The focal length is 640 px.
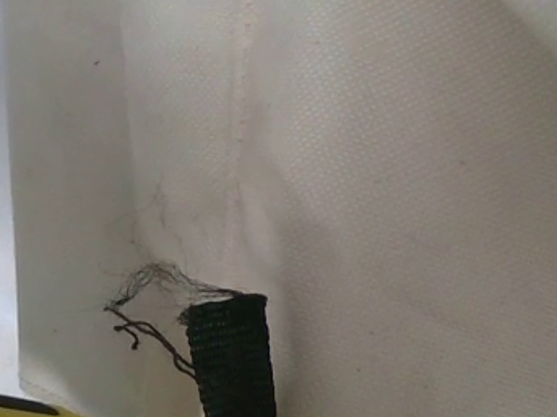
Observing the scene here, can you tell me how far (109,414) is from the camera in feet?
0.708

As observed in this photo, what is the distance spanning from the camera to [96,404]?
219mm

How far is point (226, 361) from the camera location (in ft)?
0.311

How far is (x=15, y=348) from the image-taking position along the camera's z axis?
0.247 m

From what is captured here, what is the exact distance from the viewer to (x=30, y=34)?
9.20 inches

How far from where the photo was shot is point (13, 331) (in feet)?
0.809

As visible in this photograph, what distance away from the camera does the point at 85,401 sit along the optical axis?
0.222 metres

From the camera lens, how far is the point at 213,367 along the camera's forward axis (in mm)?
95
